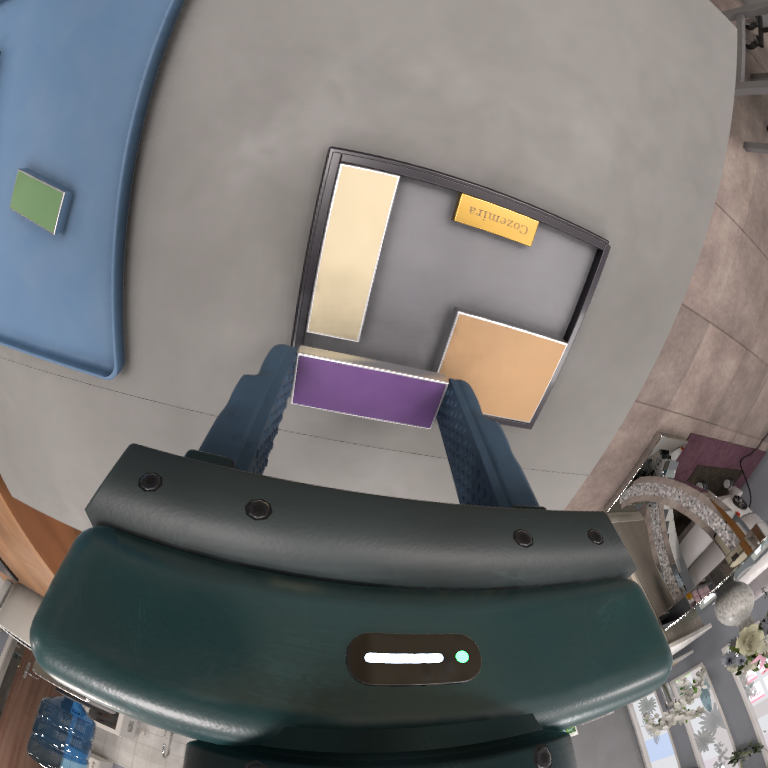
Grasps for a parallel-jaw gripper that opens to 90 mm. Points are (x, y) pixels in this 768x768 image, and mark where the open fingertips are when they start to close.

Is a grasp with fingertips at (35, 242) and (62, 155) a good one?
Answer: Yes

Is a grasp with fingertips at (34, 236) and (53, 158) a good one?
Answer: Yes

